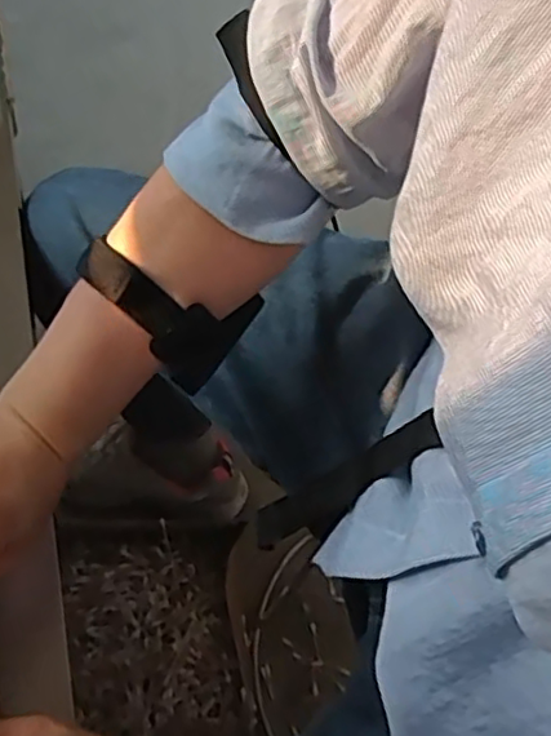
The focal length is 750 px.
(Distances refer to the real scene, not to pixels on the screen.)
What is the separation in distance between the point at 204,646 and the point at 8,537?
0.515 meters

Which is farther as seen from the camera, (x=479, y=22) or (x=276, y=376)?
(x=276, y=376)

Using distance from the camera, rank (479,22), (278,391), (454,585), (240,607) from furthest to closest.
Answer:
1. (240,607)
2. (278,391)
3. (454,585)
4. (479,22)

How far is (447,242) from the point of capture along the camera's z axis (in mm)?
287

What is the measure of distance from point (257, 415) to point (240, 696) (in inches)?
16.78

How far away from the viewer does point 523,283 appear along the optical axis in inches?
9.68

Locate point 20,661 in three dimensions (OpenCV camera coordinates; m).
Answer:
(-0.156, 0.173, 0.461)

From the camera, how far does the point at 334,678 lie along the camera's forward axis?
89.3 cm

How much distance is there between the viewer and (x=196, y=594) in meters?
0.848

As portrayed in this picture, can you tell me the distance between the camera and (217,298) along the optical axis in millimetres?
381

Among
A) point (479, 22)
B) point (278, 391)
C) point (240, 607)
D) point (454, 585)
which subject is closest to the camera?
point (479, 22)

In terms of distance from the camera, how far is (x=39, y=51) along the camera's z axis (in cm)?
120.7

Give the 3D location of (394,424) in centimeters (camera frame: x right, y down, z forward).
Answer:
(6.0, 2.7, 41.7)

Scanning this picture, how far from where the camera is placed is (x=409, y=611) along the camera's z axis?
1.109 ft

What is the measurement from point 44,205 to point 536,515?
446 mm

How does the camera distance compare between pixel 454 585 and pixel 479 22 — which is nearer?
pixel 479 22

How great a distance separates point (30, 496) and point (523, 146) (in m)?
0.264

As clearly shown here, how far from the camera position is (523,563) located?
0.798 ft

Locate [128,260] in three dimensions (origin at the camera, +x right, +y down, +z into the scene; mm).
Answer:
(-75, -55, 367)

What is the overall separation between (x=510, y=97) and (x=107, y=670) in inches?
28.80

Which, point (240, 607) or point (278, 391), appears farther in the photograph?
point (240, 607)

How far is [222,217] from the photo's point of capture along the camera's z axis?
0.355 meters

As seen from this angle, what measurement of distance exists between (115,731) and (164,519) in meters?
0.210
